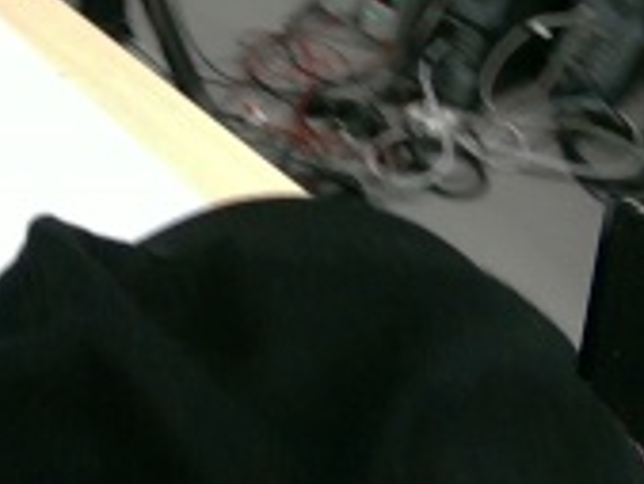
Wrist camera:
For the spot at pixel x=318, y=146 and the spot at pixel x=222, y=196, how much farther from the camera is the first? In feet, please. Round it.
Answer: 4ft
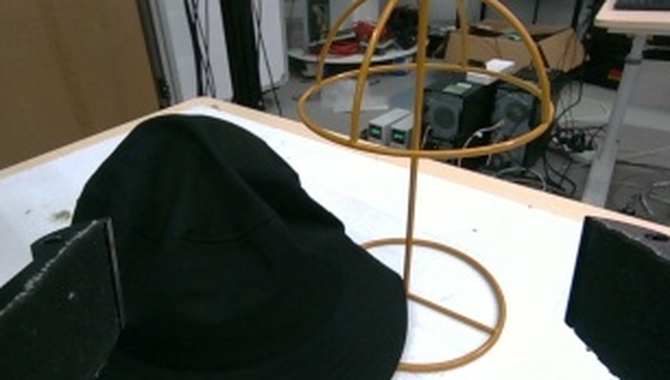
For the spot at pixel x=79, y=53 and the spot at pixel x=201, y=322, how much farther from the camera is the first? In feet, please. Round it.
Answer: 5ft
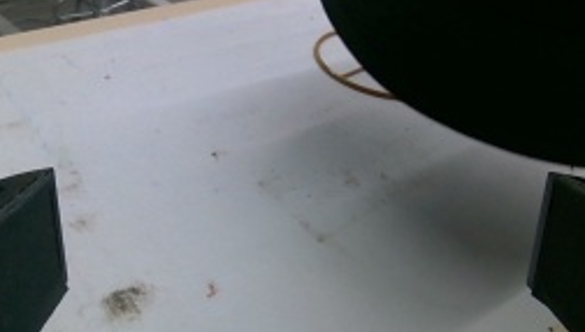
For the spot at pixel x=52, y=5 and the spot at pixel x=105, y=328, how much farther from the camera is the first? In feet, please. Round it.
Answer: 5ft
